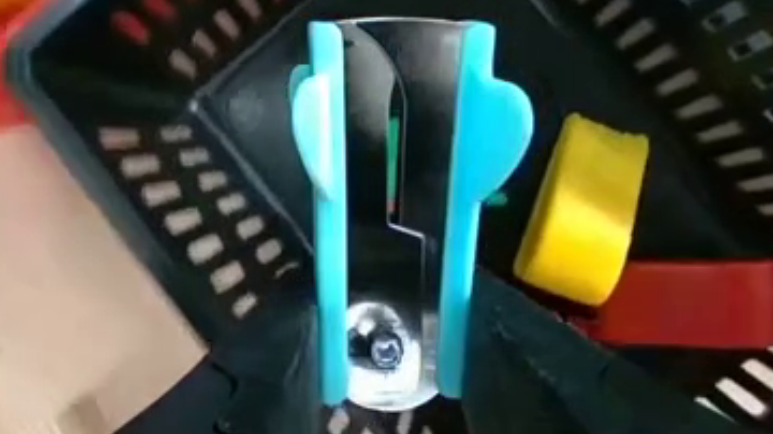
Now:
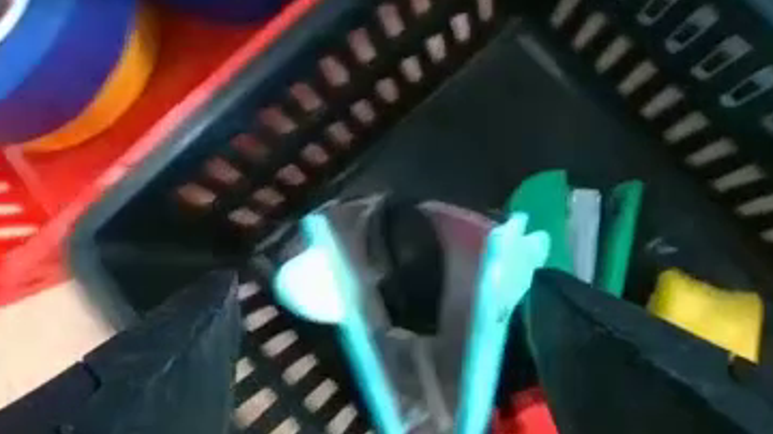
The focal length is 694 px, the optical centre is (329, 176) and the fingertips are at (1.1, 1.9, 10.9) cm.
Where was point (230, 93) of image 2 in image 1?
out of view
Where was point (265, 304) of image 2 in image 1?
[196, 144]
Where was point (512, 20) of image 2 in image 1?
out of view
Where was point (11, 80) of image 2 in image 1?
out of view
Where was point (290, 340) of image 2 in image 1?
[221, 180]
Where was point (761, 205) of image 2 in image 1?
[654, 58]
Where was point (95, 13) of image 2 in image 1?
out of view
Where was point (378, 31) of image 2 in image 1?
out of view
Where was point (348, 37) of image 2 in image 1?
out of view
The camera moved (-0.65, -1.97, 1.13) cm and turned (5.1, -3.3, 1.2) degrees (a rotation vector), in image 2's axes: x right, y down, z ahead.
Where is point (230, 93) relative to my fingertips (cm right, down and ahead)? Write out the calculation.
In image 1: out of view, so can't triangulate
Depth by eye ≈ 11.6 cm
Right of the camera = (x - centre x) · depth / focal length = (230 - 329) · 11.6 / 694 = -1.7 cm
Down from the camera = (y - centre y) · depth / focal length = (93 - 176) · 11.6 / 694 = -1.4 cm
From the fingertips = (right, down, depth) - fingertips = (-1.7, -1.4, 11.6) - (1.1, 1.9, 10.9) = (-2.8, -3.3, 0.7) cm
Would the fingertips close on that exact spot? no
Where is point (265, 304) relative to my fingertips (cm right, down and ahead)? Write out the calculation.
In image 1: (196, 144)
Lens distortion: small
Corrected for the turn = (196, 144) rotated by (-5.1, 3.3, -1.2) degrees = (237, 208)
Disparity in y = 208 - 304 = -96 px
Pixels from centre = 208 - 176 = 32 px
Depth = (focal length · move down - pixels from centre · move ahead) / disparity = (694 · (-1.97) - 32 · 1.13) / (-96) = (-1367.18 - 36.16) / (-96) = -1403.34 / (-96) = 14.6 cm
Right of the camera = (x - centre x) · depth / focal length = (265 - 329) · 14.6 / 694 = -1.3 cm
Down from the camera = (y - centre y) · depth / focal length = (304 - 176) · 14.6 / 694 = 2.7 cm
From the fingertips = (right, down, depth) - fingertips = (-1.3, 2.7, 14.6) - (1.1, 1.9, 10.9) = (-2.4, 0.8, 3.7) cm
Would the fingertips close on that exact spot? no
